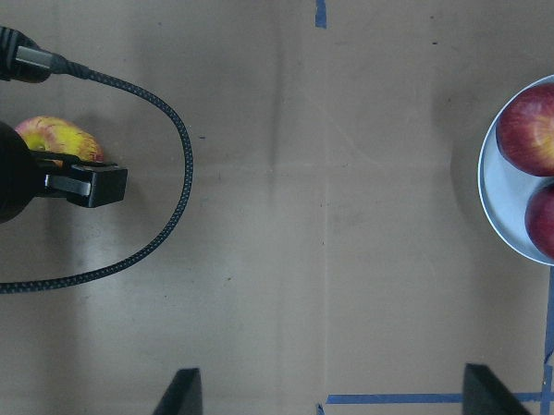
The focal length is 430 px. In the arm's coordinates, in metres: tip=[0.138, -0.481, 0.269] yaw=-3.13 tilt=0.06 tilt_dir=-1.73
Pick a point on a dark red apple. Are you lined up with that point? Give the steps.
Dark red apple: pixel (543, 129)
Going straight down, the gripper lands at: (309, 268)
Offset right in the image ≈ 0.191 m
Offset up in the image ≈ 0.122 m
Image right, in the arm's axes = (cos(yaw), sin(yaw)) = (cos(-3.13), sin(-3.13)) = (-1.000, -0.012)
Image up, in the arm's axes = (-sin(yaw), cos(yaw)) = (0.012, -1.000)
Move = offset right × image right + offset up × image up = 0.191 × (-1.000, -0.012) + 0.122 × (0.012, -1.000) = (-0.190, -0.124) m
Goal = tip + move = (0.138, -0.481) + (-0.190, -0.124) = (-0.052, -0.605) m
Length of the move = √((-0.190)² + (-0.124)²) = 0.227 m
Lined up (within 0.02 m)? 0.227 ≥ 0.02, so no
